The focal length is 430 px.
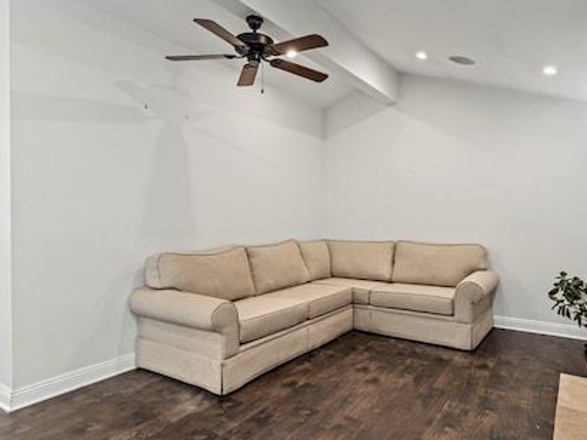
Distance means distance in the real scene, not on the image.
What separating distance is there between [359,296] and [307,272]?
0.76 meters

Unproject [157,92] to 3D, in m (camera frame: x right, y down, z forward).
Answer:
(-1.18, -1.13, 3.86)

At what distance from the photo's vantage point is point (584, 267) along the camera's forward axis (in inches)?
168

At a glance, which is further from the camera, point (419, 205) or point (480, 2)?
point (419, 205)

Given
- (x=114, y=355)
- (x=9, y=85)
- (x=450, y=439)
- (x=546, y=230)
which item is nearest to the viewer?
(x=450, y=439)

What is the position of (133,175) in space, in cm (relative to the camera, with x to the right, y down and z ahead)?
(-132, -38, 368)

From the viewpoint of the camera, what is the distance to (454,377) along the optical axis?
3.29 m

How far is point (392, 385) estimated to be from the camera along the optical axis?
3216 mm

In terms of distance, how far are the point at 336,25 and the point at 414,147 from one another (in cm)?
200

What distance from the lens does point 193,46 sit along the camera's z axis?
409 centimetres

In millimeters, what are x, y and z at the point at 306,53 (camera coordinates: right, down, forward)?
(123, -1474, 3776)

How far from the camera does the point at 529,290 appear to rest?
4547 millimetres

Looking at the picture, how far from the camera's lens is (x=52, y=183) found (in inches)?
125

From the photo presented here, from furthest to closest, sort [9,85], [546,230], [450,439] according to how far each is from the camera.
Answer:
[546,230], [9,85], [450,439]

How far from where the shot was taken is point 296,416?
2759 mm

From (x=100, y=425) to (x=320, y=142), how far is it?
4.32 m

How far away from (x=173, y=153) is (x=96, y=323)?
5.13 feet

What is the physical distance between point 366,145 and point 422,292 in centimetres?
223

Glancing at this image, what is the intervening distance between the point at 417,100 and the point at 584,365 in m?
3.30

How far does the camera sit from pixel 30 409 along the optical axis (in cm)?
297

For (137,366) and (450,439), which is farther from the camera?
(137,366)

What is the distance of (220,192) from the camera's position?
452cm

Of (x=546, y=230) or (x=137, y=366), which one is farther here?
(x=546, y=230)
